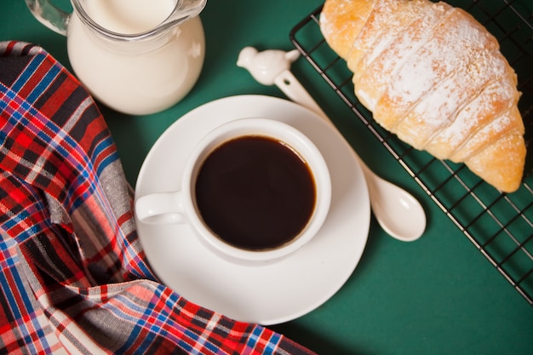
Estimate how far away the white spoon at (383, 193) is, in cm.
73.0
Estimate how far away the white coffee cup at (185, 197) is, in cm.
65.6
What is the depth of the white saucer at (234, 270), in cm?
69.7
